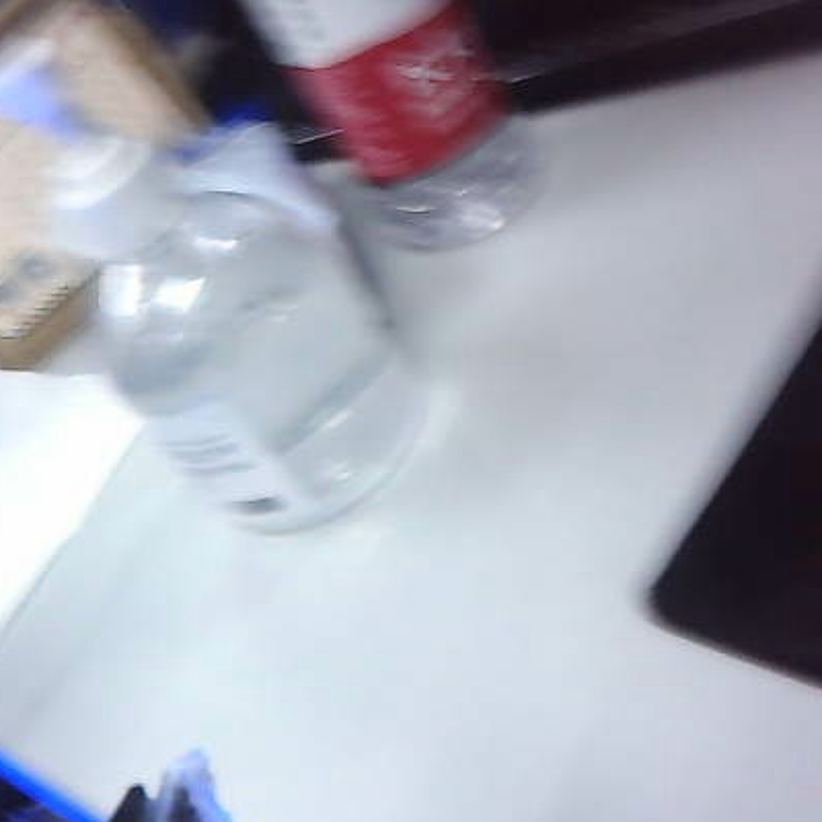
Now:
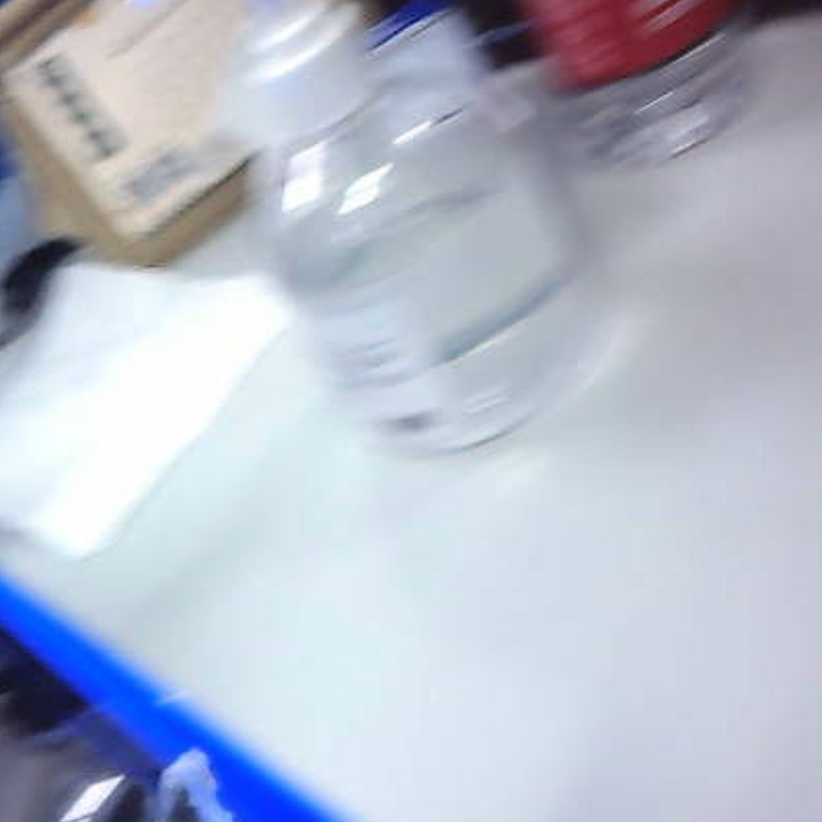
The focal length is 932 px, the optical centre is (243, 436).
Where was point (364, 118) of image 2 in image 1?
[177, 236]
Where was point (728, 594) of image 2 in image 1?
[537, 634]
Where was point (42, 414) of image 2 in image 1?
out of view
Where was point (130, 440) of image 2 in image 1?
[11, 542]
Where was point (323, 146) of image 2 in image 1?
[143, 263]
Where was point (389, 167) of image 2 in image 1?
[205, 278]
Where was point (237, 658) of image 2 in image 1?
[123, 747]
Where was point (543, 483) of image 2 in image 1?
[382, 548]
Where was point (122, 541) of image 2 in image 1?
[8, 643]
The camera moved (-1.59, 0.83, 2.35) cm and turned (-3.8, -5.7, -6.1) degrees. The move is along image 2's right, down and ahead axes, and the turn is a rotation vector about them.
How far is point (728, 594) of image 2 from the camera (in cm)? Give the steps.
Same point in image 1: (537, 634)
Lens distortion: small
Corrected for the turn = (537, 634) rotated by (3.8, 5.7, 6.1) degrees = (617, 612)
Disparity in x = 617 - 728 = -111 px
Pixels from centre = 617 - 243 = 374 px
Depth = (focal length × move right - pixels from centre × move ahead) / disparity = (932 × (-1.59) - 374 × 2.35) / (-111) = (-1481.88 - 878.9) / (-111) = -2360.78 / (-111) = 21.3 cm
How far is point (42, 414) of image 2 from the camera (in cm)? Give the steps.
Same point in image 1: out of view, so can't triangulate
Depth ≈ 48.6 cm
